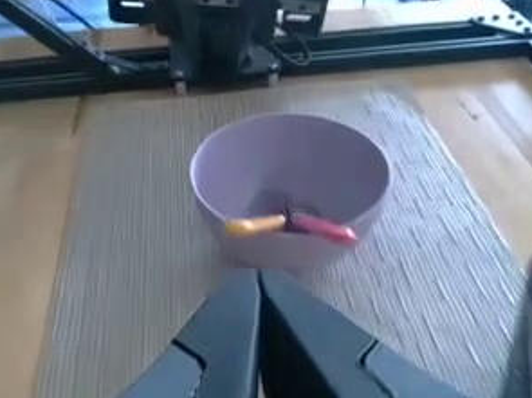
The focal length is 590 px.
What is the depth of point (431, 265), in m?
0.448
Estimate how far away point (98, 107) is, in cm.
64.9
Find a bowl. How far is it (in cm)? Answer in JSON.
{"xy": [287, 161], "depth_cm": 49.0}
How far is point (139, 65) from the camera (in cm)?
66.4
